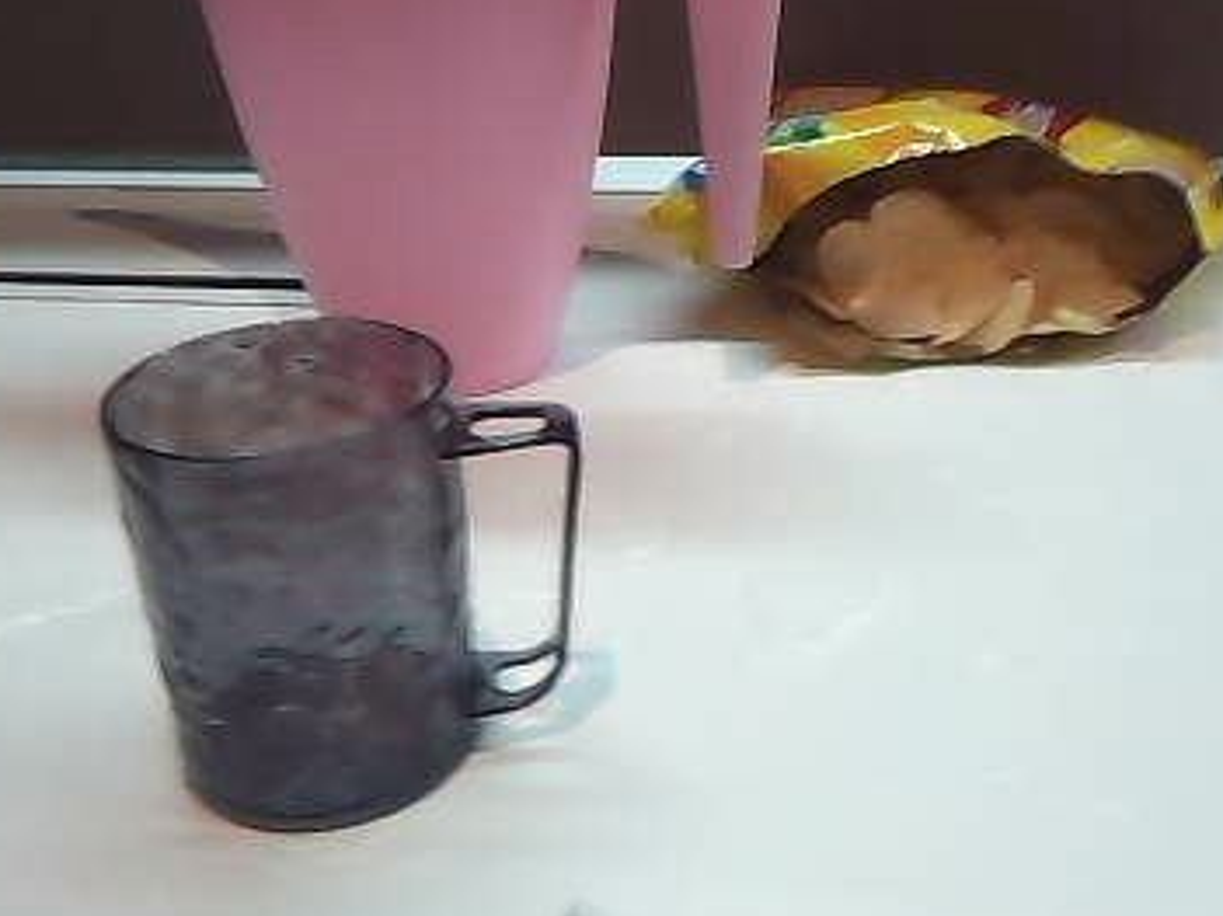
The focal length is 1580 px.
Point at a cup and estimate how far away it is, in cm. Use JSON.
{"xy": [283, 458], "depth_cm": 32.2}
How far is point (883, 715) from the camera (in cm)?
39.4
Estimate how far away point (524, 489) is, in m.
0.510
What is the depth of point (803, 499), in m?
0.494
